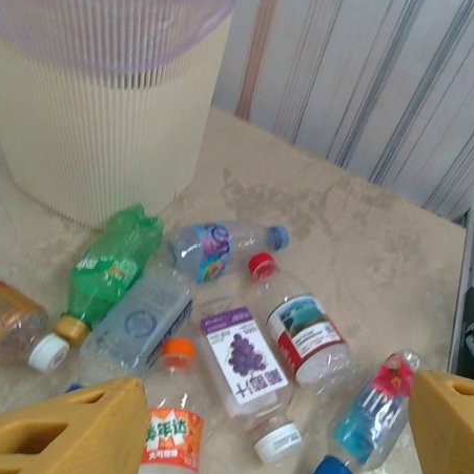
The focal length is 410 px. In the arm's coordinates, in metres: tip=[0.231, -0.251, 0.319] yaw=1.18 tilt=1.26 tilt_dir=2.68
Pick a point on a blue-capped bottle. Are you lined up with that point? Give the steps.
Blue-capped bottle: pixel (370, 423)
Spot straight below the gripper: below the picture
Offset right in the picture ~ 0.149 m
Offset up in the picture ~ 0.106 m
Picture right, in the arm's axes = (cos(yaw), sin(yaw)) = (cos(1.18), sin(1.18)) = (0.381, 0.925)
Picture up, in the arm's axes = (-sin(yaw), cos(yaw)) = (-0.925, 0.381)
Move = offset right * picture right + offset up * picture up = 0.149 * (0.381, 0.925) + 0.106 * (-0.925, 0.381) = (-0.041, 0.178) m
New position = tip + move = (0.231, -0.251) + (-0.041, 0.178) = (0.190, -0.073) m
Distance to move = sqrt((-0.041)**2 + 0.178**2) = 0.183 m
Lined up (within 0.02 m)? 0.183 >= 0.02, so no
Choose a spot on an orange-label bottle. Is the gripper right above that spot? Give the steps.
Orange-label bottle: pixel (171, 434)
Spot straight below the gripper: below the picture
Offset right in the picture ~ -0.021 m
Offset up in the picture ~ 0.076 m
Picture right, in the arm's axes = (cos(yaw), sin(yaw)) = (cos(1.18), sin(1.18)) = (0.381, 0.925)
Picture up, in the arm's axes = (-sin(yaw), cos(yaw)) = (-0.925, 0.381)
Move = offset right * picture right + offset up * picture up = -0.021 * (0.381, 0.925) + 0.076 * (-0.925, 0.381) = (-0.078, 0.010) m
New position = tip + move = (0.231, -0.251) + (-0.078, 0.010) = (0.153, -0.241) m
Distance to move = sqrt((-0.078)**2 + 0.010**2) = 0.079 m
Lined up (within 0.02 m)? 0.079 >= 0.02, so no
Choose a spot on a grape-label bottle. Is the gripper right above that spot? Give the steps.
Grape-label bottle: pixel (245, 362)
Spot straight below the gripper: below the picture
Offset right in the picture ~ 0.034 m
Offset up in the picture ~ 0.154 m
Picture right, in the arm's axes = (cos(yaw), sin(yaw)) = (cos(1.18), sin(1.18)) = (0.381, 0.925)
Picture up, in the arm's axes = (-sin(yaw), cos(yaw)) = (-0.925, 0.381)
Move = offset right * picture right + offset up * picture up = 0.034 * (0.381, 0.925) + 0.154 * (-0.925, 0.381) = (-0.129, 0.090) m
New position = tip + move = (0.231, -0.251) + (-0.129, 0.090) = (0.102, -0.161) m
Distance to move = sqrt((-0.129)**2 + 0.090**2) = 0.157 m
Lined up (within 0.02 m)? 0.157 >= 0.02, so no
